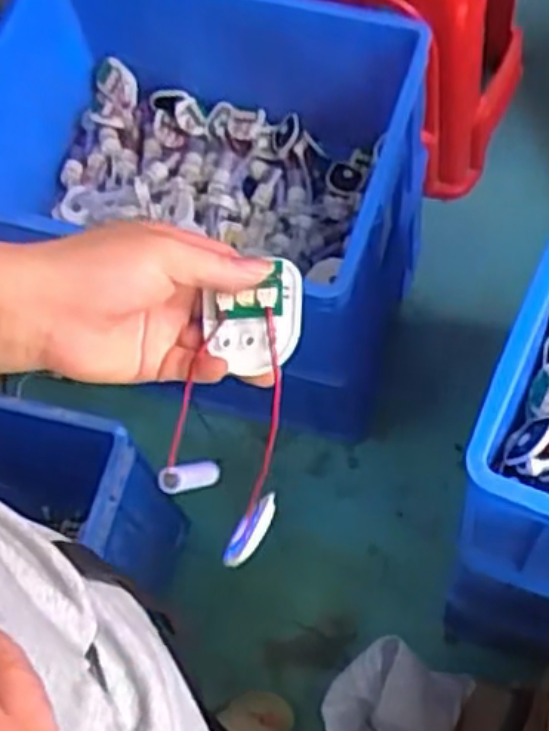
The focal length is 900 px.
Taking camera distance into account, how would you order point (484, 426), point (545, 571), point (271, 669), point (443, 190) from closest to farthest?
point (484, 426), point (545, 571), point (271, 669), point (443, 190)

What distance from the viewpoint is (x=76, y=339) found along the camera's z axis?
432mm

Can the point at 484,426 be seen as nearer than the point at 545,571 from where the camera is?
Yes

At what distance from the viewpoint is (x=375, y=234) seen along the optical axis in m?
1.20

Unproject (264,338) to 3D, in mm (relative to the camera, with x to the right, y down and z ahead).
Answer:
(-3, -11, 462)

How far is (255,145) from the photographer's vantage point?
148.3 centimetres

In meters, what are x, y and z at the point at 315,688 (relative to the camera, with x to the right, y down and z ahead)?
(0.064, 0.498, 1.330)

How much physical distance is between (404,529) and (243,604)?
0.944 feet

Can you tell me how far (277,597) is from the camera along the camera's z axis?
4.699ft

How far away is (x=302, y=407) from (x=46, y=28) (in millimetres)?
670

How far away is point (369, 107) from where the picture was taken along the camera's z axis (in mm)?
1382

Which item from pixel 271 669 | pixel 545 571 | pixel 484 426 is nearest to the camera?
pixel 484 426

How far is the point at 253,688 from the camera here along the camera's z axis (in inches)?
52.93

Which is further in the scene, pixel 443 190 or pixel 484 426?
pixel 443 190

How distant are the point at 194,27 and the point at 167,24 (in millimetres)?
44

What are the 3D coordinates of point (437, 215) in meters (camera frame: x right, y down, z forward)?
(0.370, -0.323, 2.056)

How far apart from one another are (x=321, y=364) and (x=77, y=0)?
0.66 m

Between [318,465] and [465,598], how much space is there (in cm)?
48.2

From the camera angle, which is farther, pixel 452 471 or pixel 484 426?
pixel 452 471

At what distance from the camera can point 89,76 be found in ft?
5.08

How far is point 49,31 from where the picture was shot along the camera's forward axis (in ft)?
4.86

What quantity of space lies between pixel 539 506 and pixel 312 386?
642 mm

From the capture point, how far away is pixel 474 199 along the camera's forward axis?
2001mm
